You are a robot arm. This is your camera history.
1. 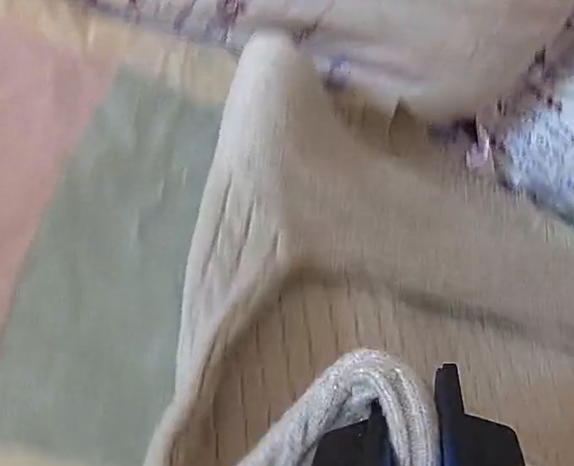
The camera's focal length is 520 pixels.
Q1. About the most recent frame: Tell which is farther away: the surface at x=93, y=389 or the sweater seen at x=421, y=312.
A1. the sweater seen at x=421, y=312

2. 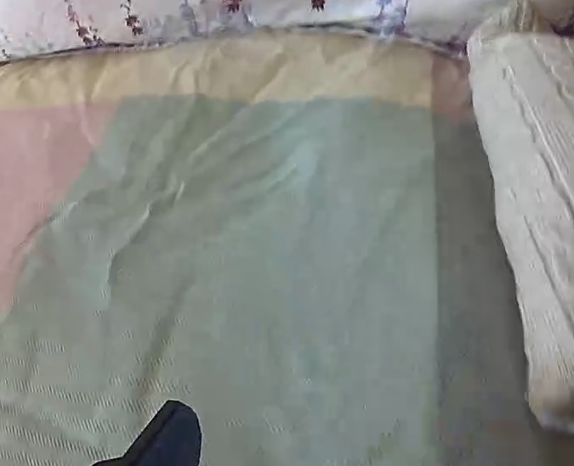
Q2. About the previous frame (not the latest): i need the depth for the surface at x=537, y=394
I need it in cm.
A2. about 29.2 cm

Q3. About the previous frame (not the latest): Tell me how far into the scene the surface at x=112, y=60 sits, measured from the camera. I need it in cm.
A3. about 29.2 cm

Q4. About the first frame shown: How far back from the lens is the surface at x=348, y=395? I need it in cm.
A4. about 10.7 cm

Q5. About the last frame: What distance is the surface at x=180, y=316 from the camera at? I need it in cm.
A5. about 17.6 cm

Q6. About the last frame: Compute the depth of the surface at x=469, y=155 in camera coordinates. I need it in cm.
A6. about 22.2 cm

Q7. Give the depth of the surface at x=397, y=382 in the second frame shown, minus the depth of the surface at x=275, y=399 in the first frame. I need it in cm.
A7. -5.9 cm

